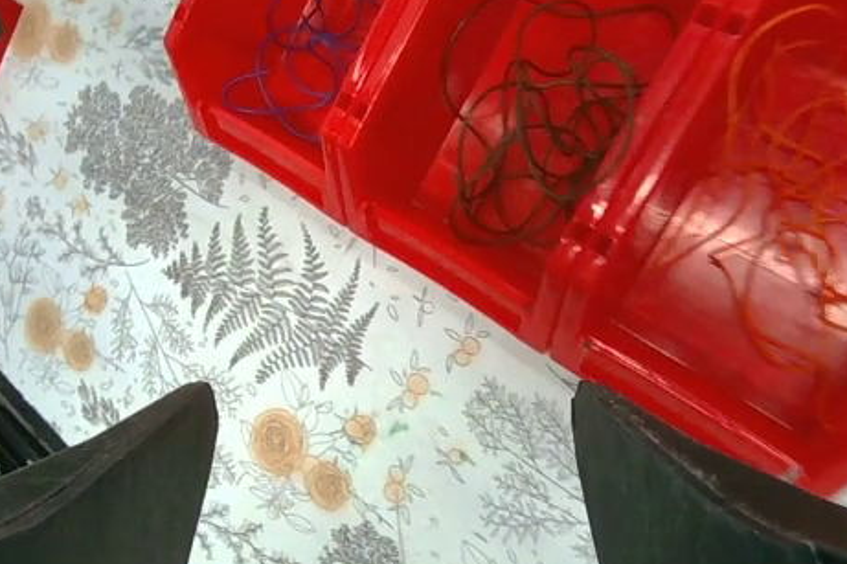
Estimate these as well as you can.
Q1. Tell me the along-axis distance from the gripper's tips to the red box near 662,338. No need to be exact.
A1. around 5in

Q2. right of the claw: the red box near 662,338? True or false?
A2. true

